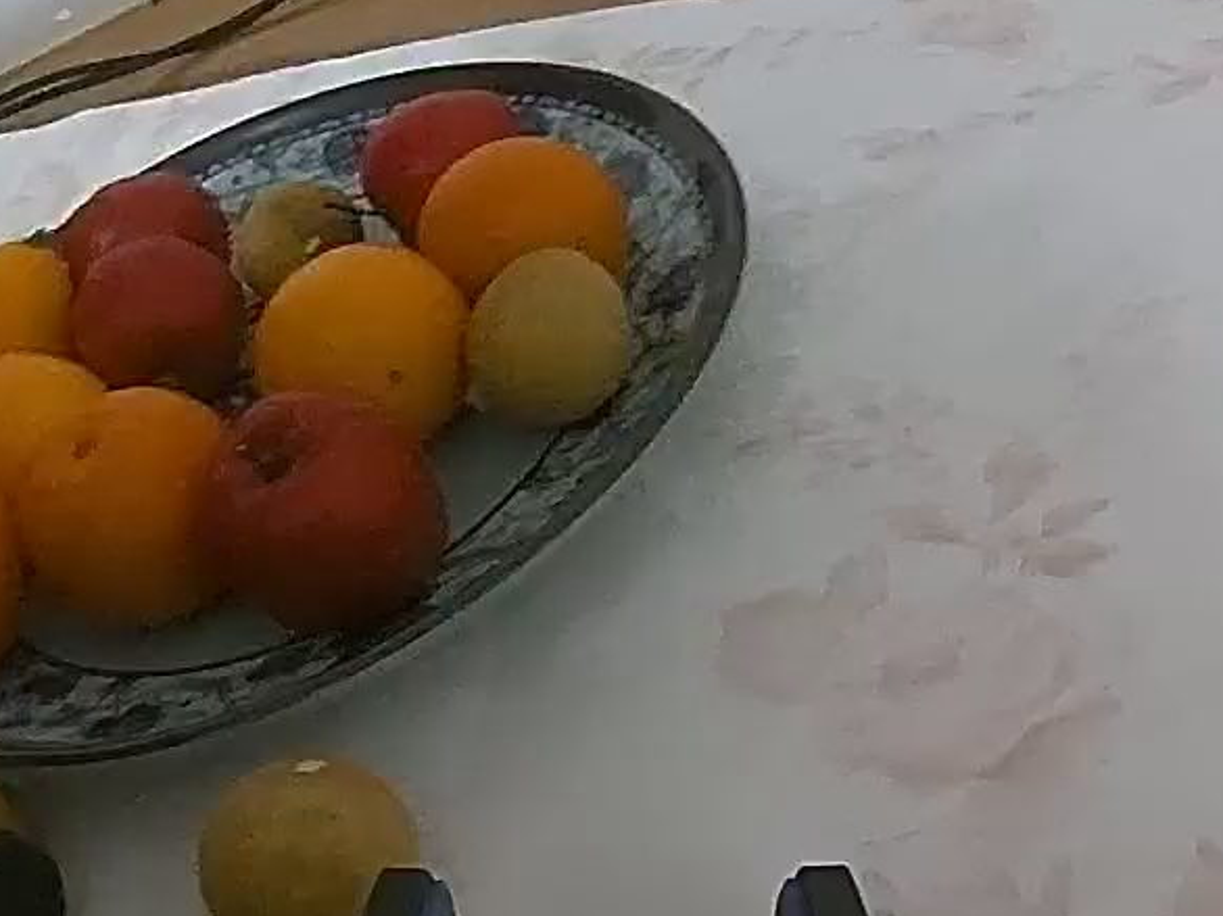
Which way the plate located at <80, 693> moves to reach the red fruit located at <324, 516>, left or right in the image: right.
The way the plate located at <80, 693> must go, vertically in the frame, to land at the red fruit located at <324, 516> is up.
